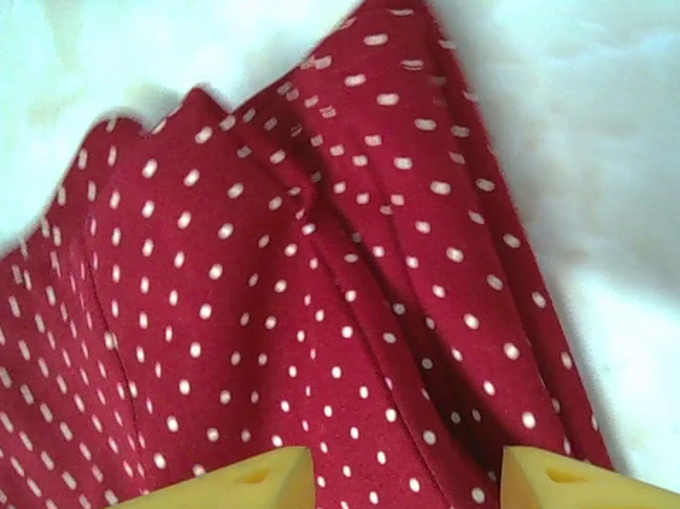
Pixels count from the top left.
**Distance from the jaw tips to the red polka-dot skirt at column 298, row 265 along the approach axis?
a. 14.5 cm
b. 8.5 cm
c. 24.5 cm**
b

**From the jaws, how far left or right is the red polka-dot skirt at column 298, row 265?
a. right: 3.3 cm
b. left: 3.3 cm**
b

